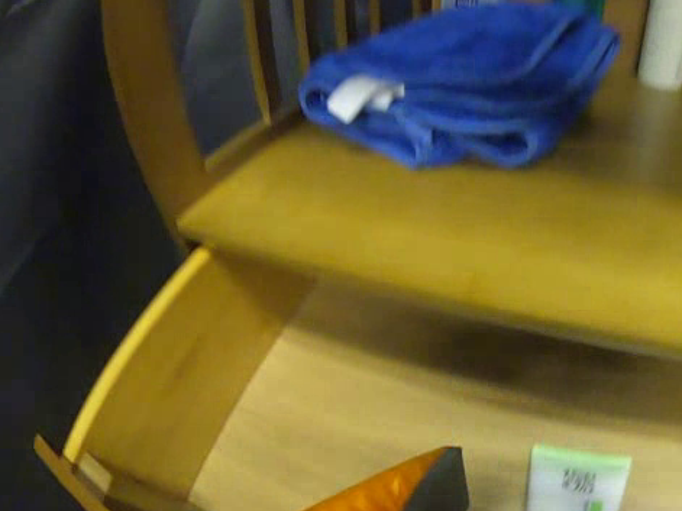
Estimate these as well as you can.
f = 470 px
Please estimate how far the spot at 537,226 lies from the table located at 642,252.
about 0.054 m
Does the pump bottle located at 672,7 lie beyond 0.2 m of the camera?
yes
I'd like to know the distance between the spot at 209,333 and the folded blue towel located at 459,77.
about 0.237 m
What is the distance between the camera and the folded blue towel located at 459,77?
about 0.259 m
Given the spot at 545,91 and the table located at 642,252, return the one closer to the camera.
the table located at 642,252
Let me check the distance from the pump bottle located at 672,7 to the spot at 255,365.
about 0.492 m
